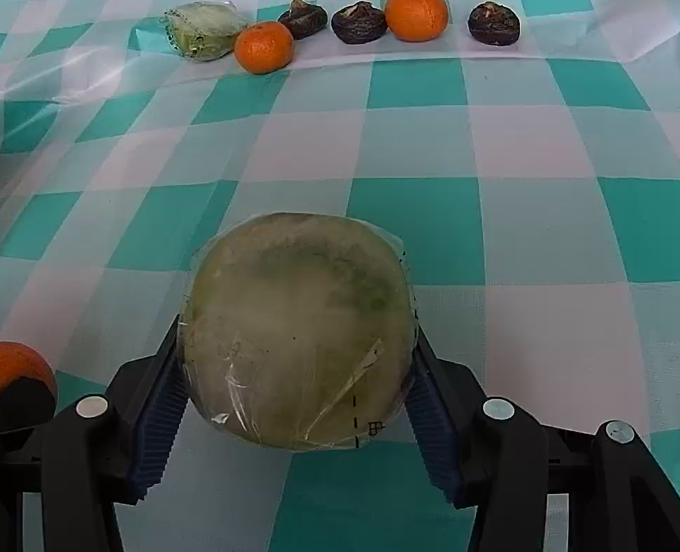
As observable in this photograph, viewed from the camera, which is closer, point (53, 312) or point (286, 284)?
point (286, 284)

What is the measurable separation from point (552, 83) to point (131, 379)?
24.8cm

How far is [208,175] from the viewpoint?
0.215m

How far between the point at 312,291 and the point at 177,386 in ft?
0.135

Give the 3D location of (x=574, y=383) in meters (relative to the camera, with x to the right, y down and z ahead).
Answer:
(0.076, 0.037, 0.122)

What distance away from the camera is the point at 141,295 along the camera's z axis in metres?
0.174

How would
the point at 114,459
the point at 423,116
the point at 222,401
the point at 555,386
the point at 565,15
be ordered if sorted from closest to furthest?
the point at 114,459, the point at 222,401, the point at 555,386, the point at 423,116, the point at 565,15

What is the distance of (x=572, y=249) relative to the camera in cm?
15.0

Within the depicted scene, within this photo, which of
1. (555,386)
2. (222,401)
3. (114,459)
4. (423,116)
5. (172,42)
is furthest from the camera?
(172,42)

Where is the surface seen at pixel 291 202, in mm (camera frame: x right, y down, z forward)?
(-21, -33, 190)

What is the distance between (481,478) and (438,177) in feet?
0.460

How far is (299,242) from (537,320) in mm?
87

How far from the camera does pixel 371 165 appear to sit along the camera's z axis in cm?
19.6

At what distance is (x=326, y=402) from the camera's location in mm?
93

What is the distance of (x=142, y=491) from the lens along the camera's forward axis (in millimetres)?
69

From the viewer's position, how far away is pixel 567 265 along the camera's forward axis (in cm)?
14.6

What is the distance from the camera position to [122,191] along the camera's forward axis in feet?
0.729

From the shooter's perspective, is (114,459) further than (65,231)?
No

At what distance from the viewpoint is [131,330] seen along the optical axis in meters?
0.164

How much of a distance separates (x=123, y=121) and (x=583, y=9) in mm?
356

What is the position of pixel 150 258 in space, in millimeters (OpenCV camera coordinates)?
(-88, -6, 187)

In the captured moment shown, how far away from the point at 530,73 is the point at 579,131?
2.33 inches
